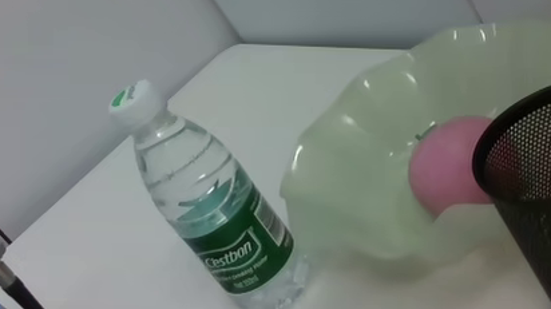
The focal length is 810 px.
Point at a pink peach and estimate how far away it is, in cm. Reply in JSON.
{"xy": [448, 166], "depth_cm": 47.6}
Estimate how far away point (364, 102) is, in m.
0.598
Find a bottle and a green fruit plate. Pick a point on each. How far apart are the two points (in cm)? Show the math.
Bottle: at (214, 213), depth ~ 50.3 cm
Green fruit plate: at (373, 174), depth ~ 57.9 cm
Gap in the image plane ~ 11.2 cm
Depth gap = 57.9 - 50.3 = 7.6 cm
Distance = sqrt(gap in the image plane**2 + depth gap**2) = sqrt(11.2**2 + 7.6**2) = 13.5 cm
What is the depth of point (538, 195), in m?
0.401
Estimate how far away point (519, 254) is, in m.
0.461
